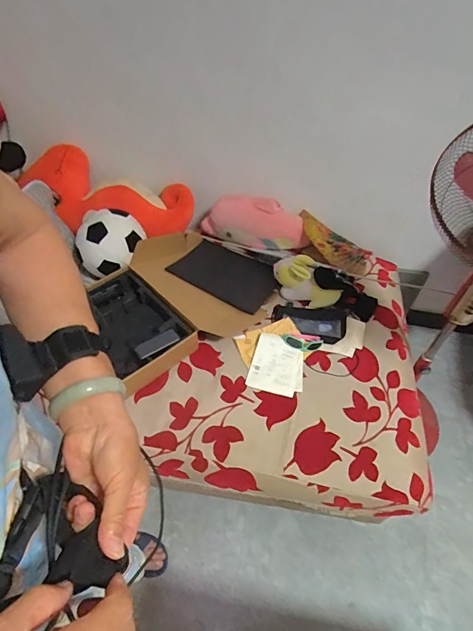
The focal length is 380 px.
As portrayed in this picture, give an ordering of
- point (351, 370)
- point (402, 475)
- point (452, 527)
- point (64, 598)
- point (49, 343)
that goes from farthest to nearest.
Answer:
1. point (452, 527)
2. point (351, 370)
3. point (402, 475)
4. point (49, 343)
5. point (64, 598)

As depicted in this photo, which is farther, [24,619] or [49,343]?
[49,343]

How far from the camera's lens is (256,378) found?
109.8 cm

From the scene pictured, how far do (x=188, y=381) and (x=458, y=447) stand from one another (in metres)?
1.077

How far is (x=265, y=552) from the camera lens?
3.954 feet

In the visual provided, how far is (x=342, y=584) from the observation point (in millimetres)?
1160

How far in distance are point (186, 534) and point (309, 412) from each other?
1.951 feet

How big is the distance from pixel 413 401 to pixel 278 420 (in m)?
0.421

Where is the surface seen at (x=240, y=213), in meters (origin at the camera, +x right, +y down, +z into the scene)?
(0.015, -0.370, 1.380)

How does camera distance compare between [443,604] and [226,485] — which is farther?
[443,604]

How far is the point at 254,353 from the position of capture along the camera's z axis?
1145mm

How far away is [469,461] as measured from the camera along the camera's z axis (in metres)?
1.404

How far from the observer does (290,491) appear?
0.981m

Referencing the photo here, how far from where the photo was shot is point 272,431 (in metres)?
1.006

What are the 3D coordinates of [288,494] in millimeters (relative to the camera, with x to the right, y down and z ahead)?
(137, 466, 995)

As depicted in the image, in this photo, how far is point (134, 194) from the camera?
1.399 m

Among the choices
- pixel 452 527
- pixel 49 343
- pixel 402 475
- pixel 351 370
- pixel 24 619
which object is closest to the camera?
pixel 24 619

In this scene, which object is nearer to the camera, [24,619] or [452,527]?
[24,619]

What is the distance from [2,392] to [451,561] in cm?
145.9

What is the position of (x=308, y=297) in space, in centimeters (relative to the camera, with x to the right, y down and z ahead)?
(23.3, -5.8, 123.7)

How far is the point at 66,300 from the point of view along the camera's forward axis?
15.00 inches

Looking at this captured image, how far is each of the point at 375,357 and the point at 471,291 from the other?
1.128 feet

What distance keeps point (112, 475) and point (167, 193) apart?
4.222 ft
